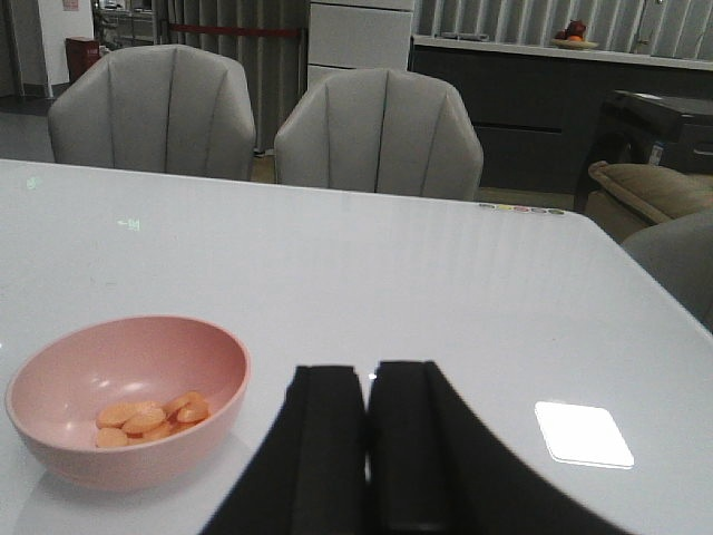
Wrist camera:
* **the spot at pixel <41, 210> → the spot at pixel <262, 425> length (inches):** 20
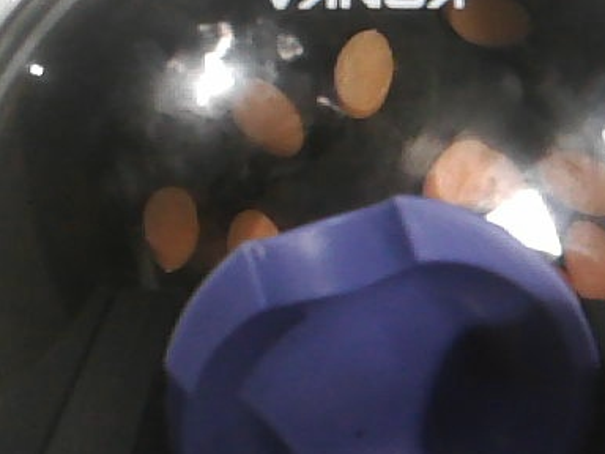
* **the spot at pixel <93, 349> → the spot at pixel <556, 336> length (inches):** 2
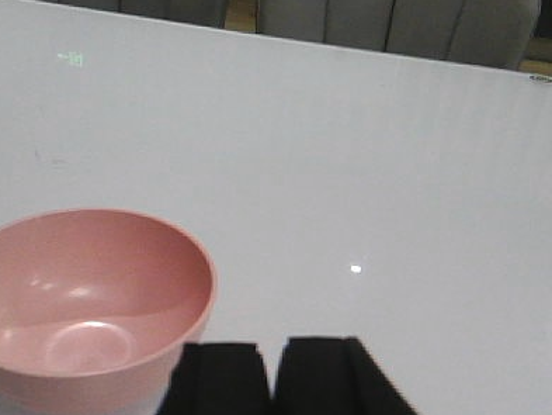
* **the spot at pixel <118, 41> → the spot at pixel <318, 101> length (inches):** 10
